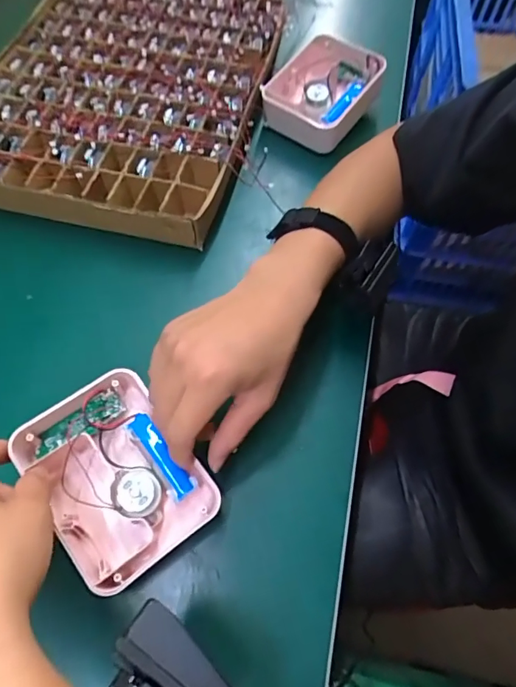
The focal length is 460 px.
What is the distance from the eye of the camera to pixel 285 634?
318mm

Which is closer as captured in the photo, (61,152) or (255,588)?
(255,588)

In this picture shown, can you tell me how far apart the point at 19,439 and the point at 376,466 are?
1.324 ft

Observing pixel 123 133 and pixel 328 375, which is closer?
pixel 328 375

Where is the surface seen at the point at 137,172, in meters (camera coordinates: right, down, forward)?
(-0.122, -0.173, 0.469)

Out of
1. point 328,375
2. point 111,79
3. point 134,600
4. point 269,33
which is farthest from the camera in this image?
point 269,33

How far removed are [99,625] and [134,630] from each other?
0.391ft

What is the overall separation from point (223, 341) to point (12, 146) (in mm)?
352

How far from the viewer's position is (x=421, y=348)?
60.6 cm

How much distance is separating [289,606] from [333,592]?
0.107ft

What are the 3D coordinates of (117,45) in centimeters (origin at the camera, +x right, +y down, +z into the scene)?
(-16.8, -35.6, 55.1)

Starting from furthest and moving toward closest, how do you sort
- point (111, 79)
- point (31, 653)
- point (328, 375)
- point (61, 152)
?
point (111, 79)
point (61, 152)
point (328, 375)
point (31, 653)

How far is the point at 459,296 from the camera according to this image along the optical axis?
0.83 m

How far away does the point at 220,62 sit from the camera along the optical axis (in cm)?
54.8

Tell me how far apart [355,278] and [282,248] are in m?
0.06

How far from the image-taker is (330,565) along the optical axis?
343 millimetres

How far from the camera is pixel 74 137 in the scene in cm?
47.3

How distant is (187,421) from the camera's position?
11.23 inches

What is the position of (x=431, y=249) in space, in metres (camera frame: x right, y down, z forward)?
(0.274, -0.148, 0.727)

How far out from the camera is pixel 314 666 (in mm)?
306

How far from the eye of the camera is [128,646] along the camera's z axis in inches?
7.84

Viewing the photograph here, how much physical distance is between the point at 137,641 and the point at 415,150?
403 millimetres

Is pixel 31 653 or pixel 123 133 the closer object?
pixel 31 653
